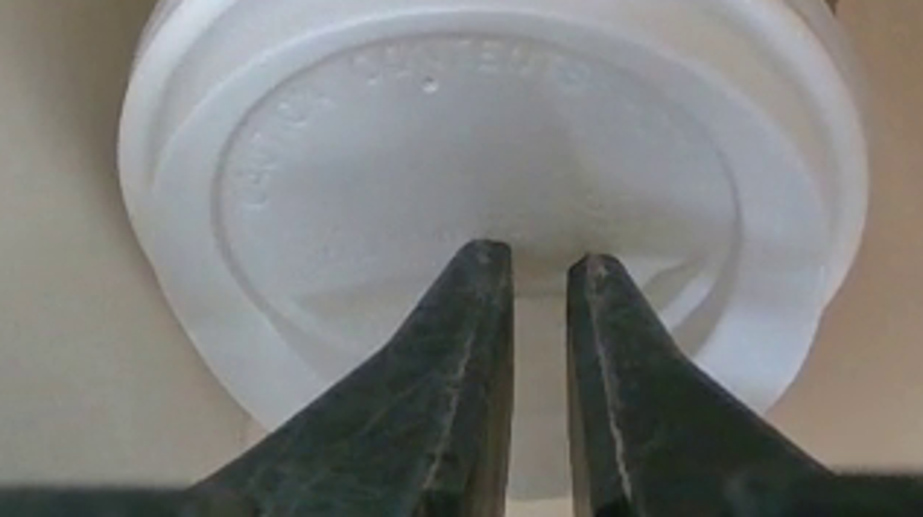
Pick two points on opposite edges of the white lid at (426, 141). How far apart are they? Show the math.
Physical span ≈ 8.9 cm
Edge pixels: (136, 68), (853, 249)
Span in the image = √((853 − 136)² + (249 − 68)²) = 739 px
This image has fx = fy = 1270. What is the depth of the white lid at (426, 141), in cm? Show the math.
Depth = focal length × physical span ÷ span in the image = 1270 × 8.9 ÷ 739 = 15.3 cm
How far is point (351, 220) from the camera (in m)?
0.156
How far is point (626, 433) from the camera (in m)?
0.089
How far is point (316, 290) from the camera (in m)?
0.163
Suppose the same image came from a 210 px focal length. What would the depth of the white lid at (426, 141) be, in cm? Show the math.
Depth = focal length × physical span ÷ span in the image = 210 × 8.9 ÷ 739 = 2.5 cm
